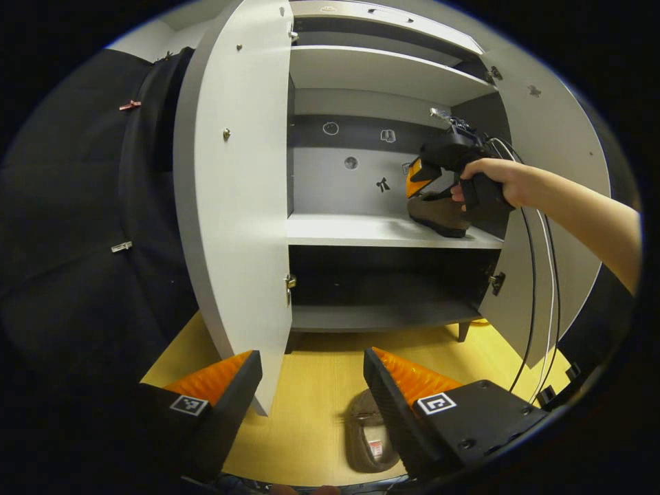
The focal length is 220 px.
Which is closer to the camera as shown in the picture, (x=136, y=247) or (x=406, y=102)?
(x=406, y=102)

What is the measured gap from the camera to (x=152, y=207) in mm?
695

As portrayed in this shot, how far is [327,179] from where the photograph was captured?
1.935 ft

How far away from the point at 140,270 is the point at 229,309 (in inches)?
36.40

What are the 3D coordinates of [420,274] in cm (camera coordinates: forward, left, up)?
(64.0, -28.3, -9.4)

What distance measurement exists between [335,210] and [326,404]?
55.6 centimetres

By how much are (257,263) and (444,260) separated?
629 millimetres

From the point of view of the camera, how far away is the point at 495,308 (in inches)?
14.83

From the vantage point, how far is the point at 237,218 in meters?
0.15

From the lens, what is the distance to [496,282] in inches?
15.17

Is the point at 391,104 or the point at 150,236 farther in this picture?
the point at 150,236

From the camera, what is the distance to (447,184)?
60.9 cm

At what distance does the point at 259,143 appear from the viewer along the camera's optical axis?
0.19 m

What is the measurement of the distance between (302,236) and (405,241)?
0.18 m

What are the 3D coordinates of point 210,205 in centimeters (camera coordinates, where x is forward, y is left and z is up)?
(11.1, 6.9, 2.8)

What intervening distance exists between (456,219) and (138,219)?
3.564 feet

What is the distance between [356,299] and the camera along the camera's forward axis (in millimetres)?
508

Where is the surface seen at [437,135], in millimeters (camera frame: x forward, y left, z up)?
(553, -351, 403)

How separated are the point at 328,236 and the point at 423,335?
16.81 inches

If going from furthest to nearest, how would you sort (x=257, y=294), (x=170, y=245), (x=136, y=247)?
(x=170, y=245), (x=136, y=247), (x=257, y=294)

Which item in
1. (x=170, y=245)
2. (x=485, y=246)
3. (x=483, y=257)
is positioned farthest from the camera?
(x=170, y=245)

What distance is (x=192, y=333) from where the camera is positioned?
0.46 meters
